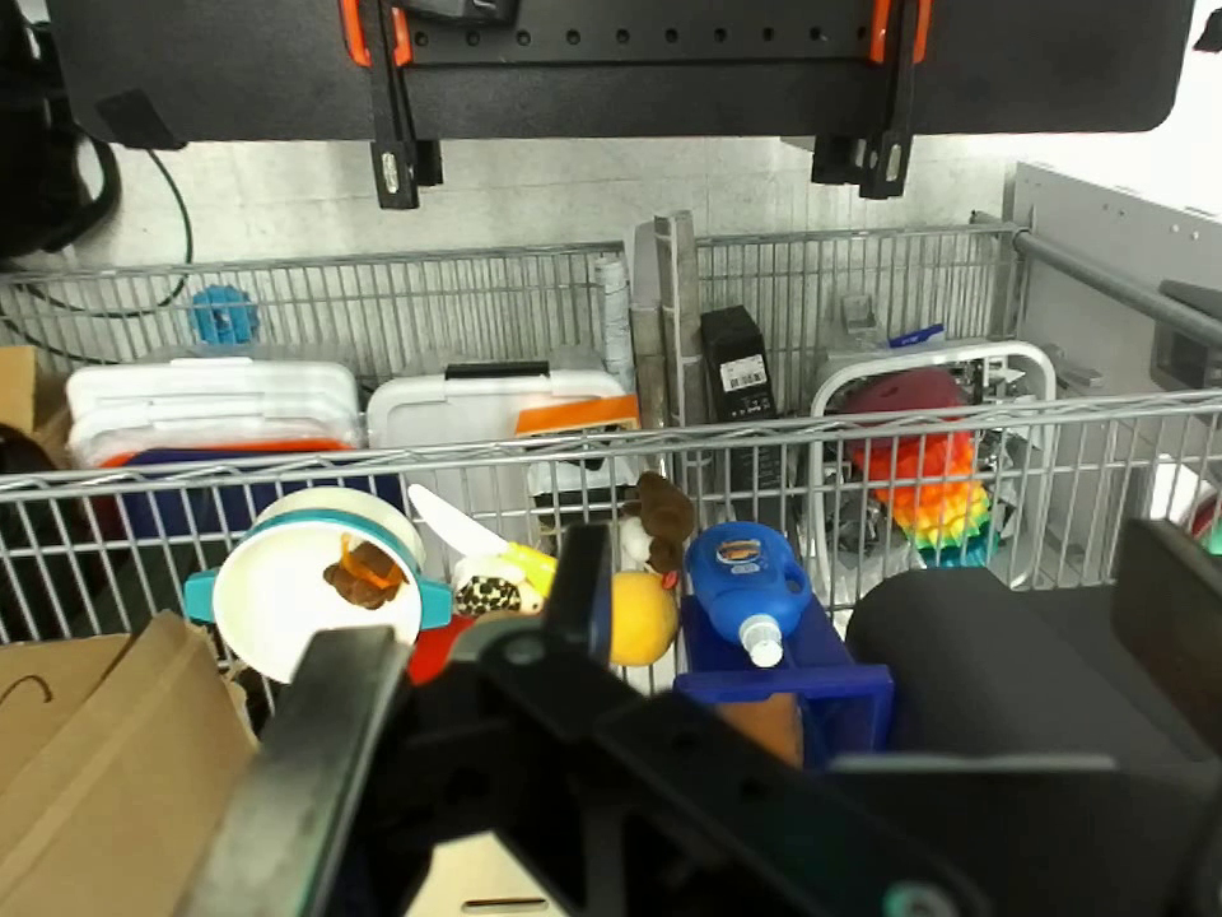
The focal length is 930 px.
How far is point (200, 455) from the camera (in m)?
0.973
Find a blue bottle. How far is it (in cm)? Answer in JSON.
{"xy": [750, 583], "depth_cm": 59.6}
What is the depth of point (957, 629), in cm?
61.6
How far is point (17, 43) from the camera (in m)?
1.036
